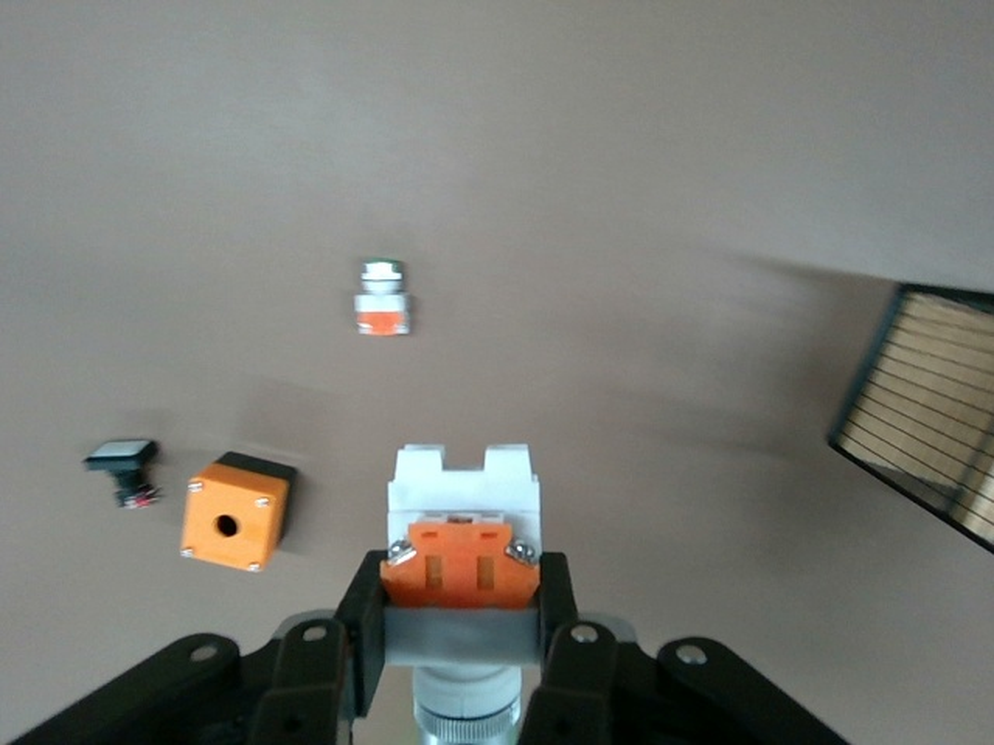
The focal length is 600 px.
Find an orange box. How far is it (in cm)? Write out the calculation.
Position in the image: (232, 514)
Opposite edges: (187, 499), (284, 523)
Size in the image = √((284 - 187)² + (523 - 499)²) = 100 px
Physical size ≈ 8.3 cm
Distance = focal length × physical size / size in the image = 600 × 8.3 / 100 = 49.8 cm
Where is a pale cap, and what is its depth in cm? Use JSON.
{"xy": [125, 458], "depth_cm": 54.1}
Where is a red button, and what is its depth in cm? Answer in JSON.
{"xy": [460, 537], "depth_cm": 13.9}
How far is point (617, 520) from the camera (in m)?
0.580
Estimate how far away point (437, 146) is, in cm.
50.0
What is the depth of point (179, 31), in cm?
48.0
